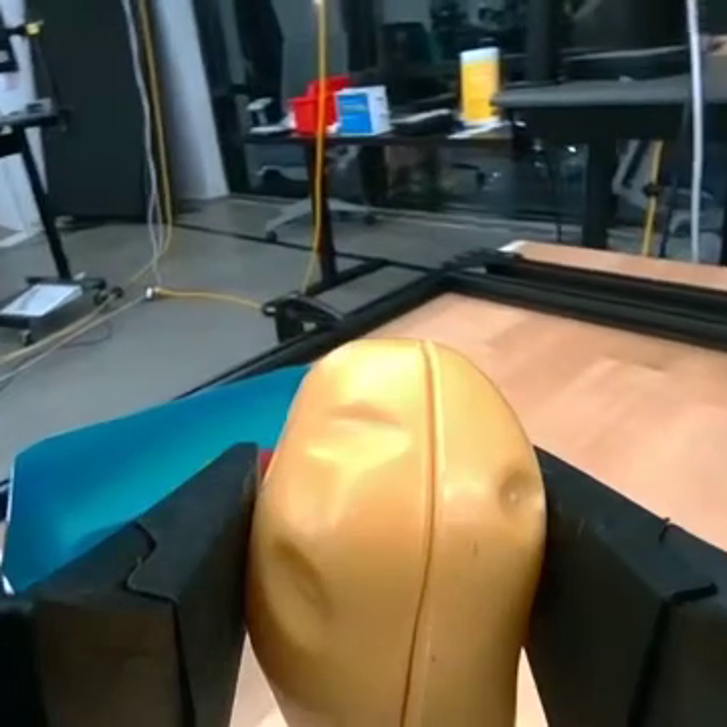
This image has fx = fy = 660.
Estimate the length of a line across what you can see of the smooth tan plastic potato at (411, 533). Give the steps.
Real span ≈ 3.6 cm
Endpoints: (253, 533), (544, 533)
Span in the image = 544 - 253 = 291 px
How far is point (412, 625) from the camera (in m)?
0.070
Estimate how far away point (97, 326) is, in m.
3.265
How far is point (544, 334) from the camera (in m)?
0.564
